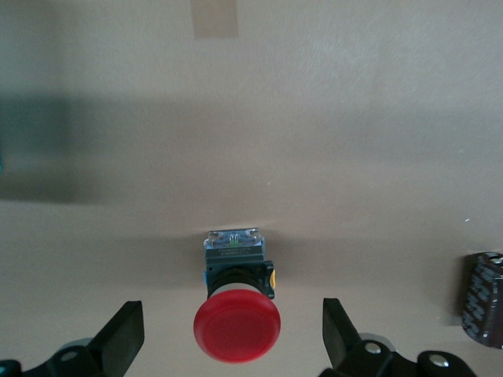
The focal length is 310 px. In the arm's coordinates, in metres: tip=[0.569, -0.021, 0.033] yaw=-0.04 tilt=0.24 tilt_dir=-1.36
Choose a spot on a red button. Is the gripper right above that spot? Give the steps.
Red button: at (238, 322)
Spot straight below the gripper: (234, 307)
Gap right in the picture ≈ 0.001 m
Gap up in the picture ≈ 0.018 m (measured parallel to the ground, though from here the point appears below the landing spot)
Picture right, in the arm's axes = (cos(yaw), sin(yaw)) = (cos(-0.04), sin(-0.04)) = (0.999, -0.040)
Picture up, in the arm's axes = (-sin(yaw), cos(yaw)) = (0.040, 0.999)
Move = gap right × picture right + gap up × picture up = 0.001 × (0.999, -0.040) + 0.018 × (0.040, 0.999) = (0.002, 0.018) m
Goal = tip + move = (0.569, -0.021) + (0.002, 0.018) = (0.571, -0.003) m
Distance to move = √(0.002² + 0.018²) = 0.018 m
Lined up (within 0.02 m)? 0.018 < 0.02, so yes
